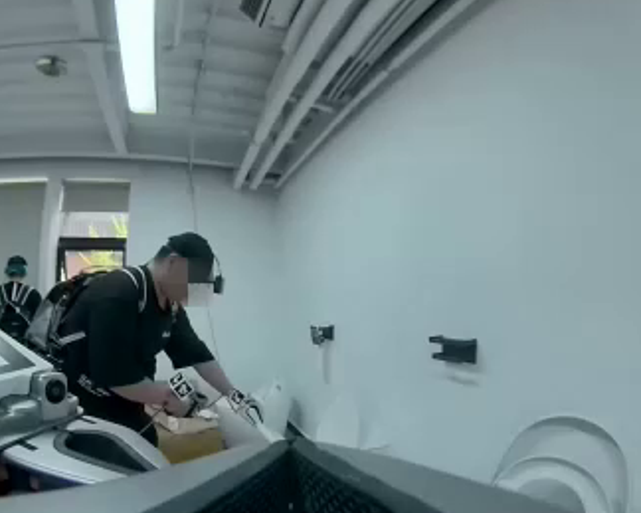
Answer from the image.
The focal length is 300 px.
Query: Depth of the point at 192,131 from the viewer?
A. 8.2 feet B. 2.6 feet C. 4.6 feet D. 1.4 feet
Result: A. 8.2 feet
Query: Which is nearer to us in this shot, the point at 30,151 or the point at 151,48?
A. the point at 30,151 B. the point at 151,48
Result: B. the point at 151,48
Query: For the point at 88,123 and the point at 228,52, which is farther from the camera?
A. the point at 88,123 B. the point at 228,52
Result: A. the point at 88,123
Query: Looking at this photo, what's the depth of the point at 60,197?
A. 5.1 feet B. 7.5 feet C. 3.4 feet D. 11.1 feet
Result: B. 7.5 feet
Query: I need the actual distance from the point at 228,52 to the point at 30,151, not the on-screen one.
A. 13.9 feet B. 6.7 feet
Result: B. 6.7 feet
